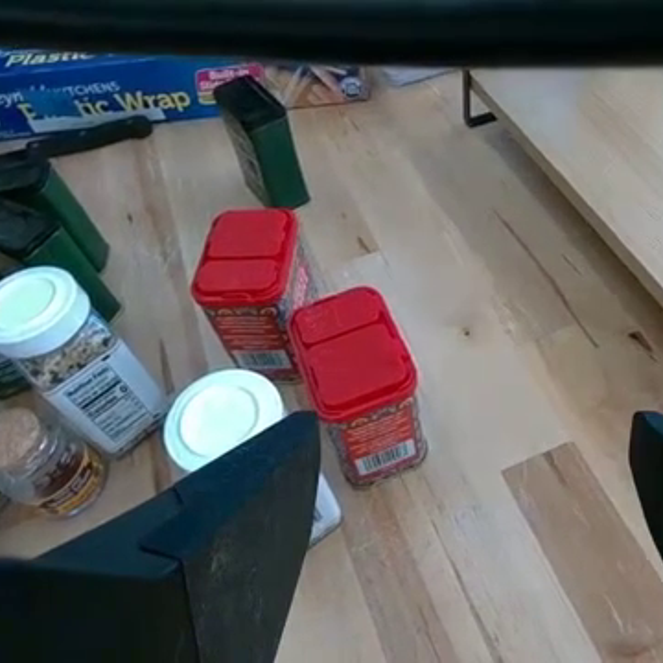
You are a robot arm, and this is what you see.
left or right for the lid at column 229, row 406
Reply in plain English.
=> To bring the tool in line with the lid at column 229, row 406, nudge it left.
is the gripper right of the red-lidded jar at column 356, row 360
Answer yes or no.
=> Yes
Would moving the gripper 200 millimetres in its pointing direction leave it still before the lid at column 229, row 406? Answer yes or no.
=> No
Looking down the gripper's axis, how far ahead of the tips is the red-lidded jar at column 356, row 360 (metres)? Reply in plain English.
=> Only counting the approach direction, the red-lidded jar at column 356, row 360 is forward of the fingertip plane by 0.147 metres.
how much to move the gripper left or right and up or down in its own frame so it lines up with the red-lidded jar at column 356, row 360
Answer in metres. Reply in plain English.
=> In the gripper's own frame, pointing the fingers straight at the red-lidded jar at column 356, row 360 calls for a shift of 0.040 metres left and 0.047 metres down.
